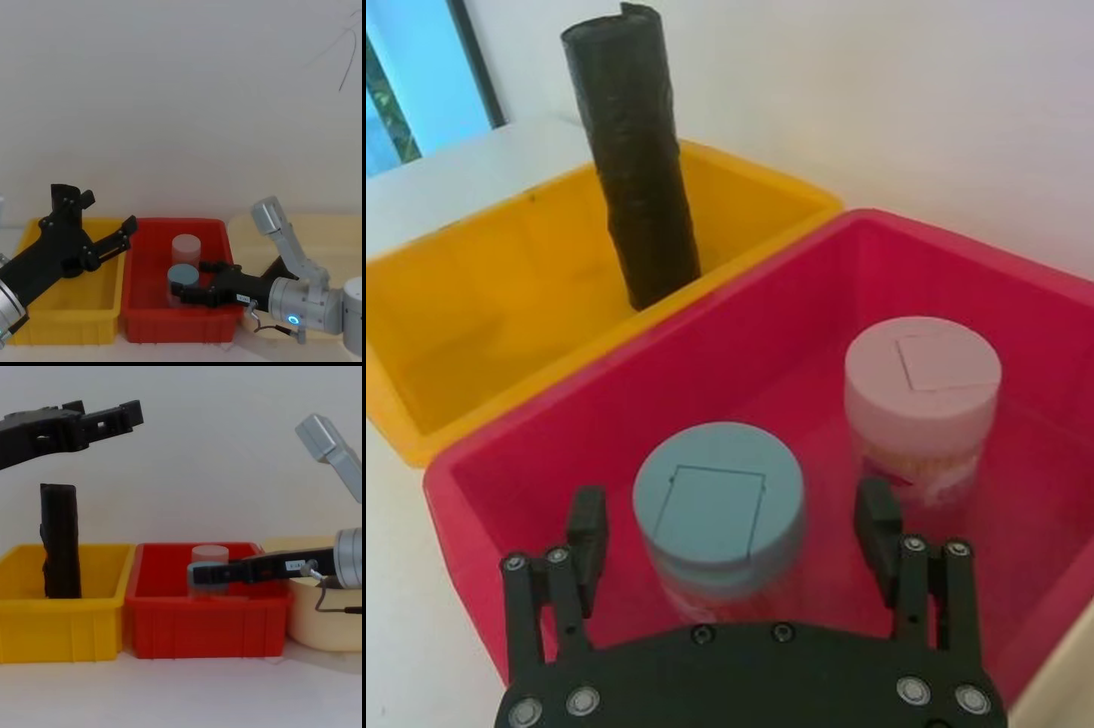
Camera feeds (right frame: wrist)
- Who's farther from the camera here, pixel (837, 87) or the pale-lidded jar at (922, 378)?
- Pixel (837, 87)
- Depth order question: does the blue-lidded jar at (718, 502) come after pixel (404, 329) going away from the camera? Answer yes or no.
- No
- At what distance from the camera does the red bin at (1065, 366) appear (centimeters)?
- 25.1 centimeters
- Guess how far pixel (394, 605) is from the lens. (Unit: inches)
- 9.8 inches
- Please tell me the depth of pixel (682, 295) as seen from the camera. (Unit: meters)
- 0.266 meters
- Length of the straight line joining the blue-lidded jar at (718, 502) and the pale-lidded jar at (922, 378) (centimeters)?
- 7.9 centimeters
